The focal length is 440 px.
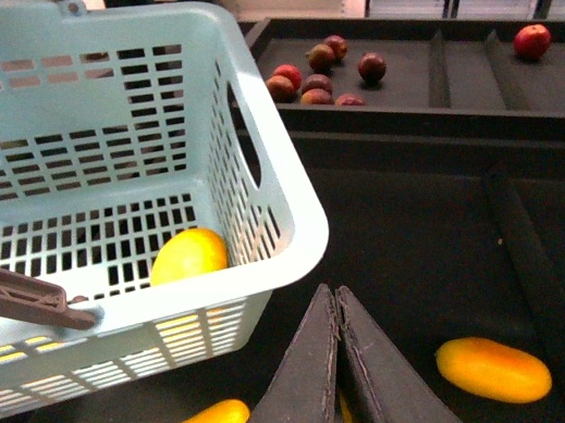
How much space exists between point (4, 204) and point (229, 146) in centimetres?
25.7

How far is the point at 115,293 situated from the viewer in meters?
0.42

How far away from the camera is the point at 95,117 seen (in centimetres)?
41.5

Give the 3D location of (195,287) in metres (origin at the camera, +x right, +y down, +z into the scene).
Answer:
(-0.040, 0.035, 0.202)

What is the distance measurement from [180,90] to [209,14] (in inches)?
3.59

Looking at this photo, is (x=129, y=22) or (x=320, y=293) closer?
(x=320, y=293)

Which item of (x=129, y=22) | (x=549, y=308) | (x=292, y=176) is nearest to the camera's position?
(x=292, y=176)

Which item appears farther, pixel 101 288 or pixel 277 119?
pixel 101 288

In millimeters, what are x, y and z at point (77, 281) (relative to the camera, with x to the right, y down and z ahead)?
(-196, 67, 422)

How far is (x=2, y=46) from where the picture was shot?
0.35m

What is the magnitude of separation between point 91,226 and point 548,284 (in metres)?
0.56

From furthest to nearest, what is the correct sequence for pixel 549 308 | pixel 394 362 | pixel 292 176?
pixel 549 308, pixel 292 176, pixel 394 362

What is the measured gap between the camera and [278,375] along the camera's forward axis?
0.07 m

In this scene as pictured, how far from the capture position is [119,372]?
0.31 meters

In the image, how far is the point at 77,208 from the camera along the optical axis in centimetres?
47.1

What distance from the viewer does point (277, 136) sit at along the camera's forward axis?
27.5 centimetres

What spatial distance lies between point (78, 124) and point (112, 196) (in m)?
0.09

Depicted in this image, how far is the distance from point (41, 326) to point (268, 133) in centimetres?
16.3

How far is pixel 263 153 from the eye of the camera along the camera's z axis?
27.4cm

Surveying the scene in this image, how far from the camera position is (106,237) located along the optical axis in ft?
1.50

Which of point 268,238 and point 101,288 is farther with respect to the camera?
point 101,288

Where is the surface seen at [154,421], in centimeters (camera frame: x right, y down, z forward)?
(-13.4, 21.9, 45.8)

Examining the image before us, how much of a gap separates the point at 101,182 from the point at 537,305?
0.56 metres
